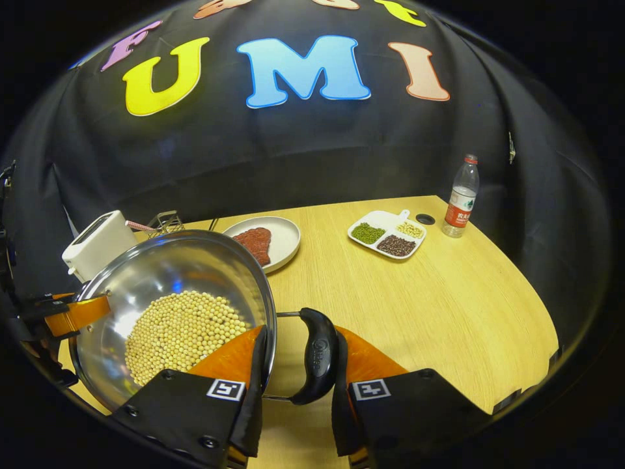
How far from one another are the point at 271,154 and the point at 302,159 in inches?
3.69

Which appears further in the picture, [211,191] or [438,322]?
[211,191]

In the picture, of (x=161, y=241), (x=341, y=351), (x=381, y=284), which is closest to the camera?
(x=341, y=351)

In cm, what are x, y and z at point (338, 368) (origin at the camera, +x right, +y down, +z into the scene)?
(1.4, 7.2, 8.1)

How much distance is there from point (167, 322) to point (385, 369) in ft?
0.743

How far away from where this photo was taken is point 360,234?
18.74 inches

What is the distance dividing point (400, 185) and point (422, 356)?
61.9 centimetres

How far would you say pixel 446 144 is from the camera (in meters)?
0.584

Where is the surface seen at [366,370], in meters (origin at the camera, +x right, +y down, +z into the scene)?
(0.027, 0.071, 0.076)

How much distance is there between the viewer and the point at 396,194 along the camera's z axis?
697 millimetres

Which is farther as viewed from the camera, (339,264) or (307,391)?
(339,264)

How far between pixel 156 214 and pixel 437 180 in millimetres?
1065

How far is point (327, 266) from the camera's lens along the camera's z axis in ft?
1.363

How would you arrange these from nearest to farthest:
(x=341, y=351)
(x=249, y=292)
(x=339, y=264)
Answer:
1. (x=341, y=351)
2. (x=249, y=292)
3. (x=339, y=264)

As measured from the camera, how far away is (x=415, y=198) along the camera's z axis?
663mm

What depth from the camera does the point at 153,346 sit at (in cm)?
14.5

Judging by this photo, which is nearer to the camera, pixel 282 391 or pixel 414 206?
pixel 282 391

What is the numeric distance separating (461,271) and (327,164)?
497mm

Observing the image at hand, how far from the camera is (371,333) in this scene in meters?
0.273

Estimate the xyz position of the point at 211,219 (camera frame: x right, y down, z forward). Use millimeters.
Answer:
(-323, -55, 617)

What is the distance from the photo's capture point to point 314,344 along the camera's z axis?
10.0 cm

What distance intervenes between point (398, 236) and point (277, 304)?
314 millimetres

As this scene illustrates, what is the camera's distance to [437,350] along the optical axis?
221 millimetres
